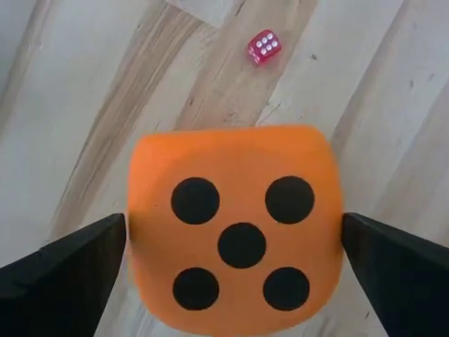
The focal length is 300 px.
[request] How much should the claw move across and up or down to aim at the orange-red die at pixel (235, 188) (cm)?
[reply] 0.1 to the left / 1.4 up
